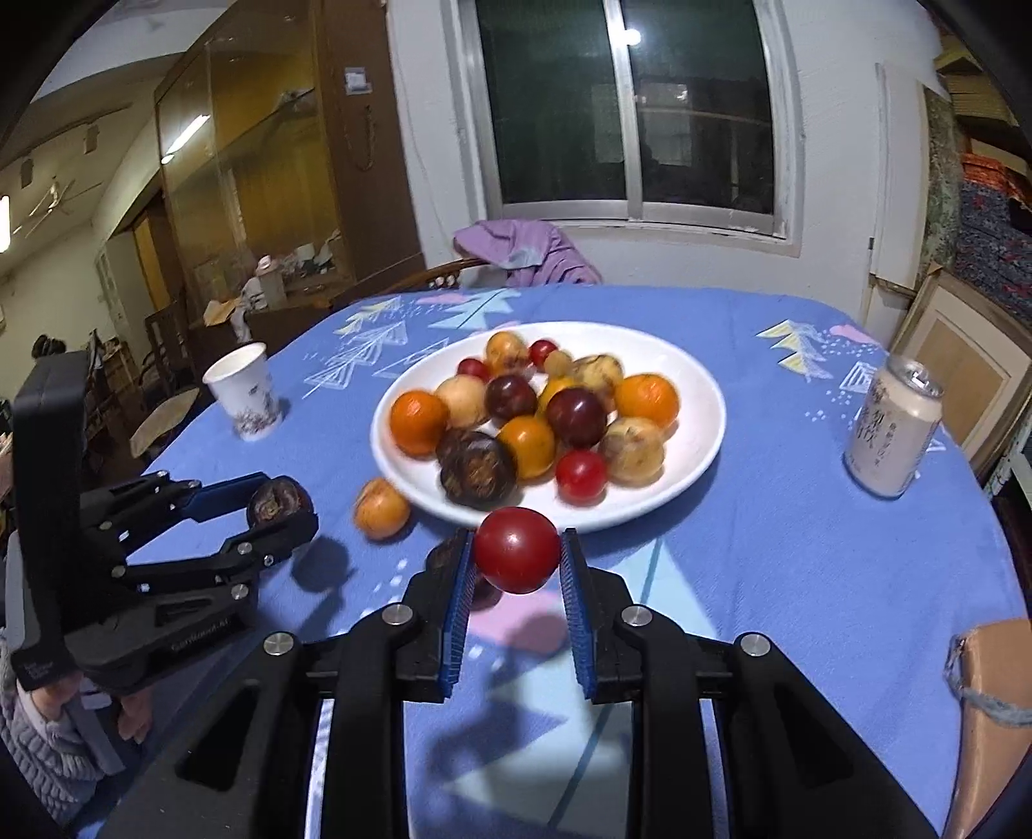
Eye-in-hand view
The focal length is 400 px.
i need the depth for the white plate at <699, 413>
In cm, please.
26.8 cm.
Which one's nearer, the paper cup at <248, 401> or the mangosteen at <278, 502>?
The mangosteen.
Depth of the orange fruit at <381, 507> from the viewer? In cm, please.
22.0 cm.
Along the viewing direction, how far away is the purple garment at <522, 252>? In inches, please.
40.6 in.
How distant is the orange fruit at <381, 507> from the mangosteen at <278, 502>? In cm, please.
6.2 cm.
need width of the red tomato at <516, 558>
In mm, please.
27 mm.
